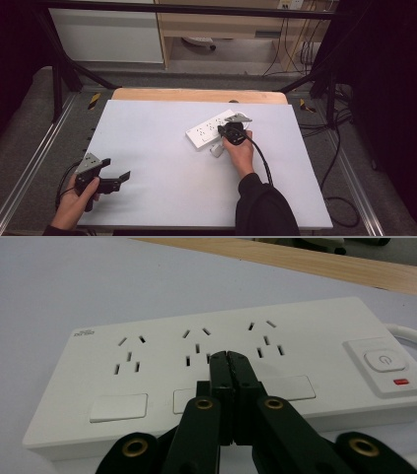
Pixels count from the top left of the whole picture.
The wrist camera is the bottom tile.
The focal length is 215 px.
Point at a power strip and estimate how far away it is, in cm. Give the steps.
Position in the image: (149, 367)
Opposite edges: (42, 396), (411, 355)
Span in pixels = √((411 - 42)² + (396 - 355)²) = 371 px
Actual span ≈ 20.9 cm
Distance from the camera = focal length × actual span / span in pixels = 215 × 20.9 / 371 = 12.1 cm
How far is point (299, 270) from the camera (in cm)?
26.2
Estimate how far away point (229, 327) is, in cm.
14.5
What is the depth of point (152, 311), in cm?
20.3
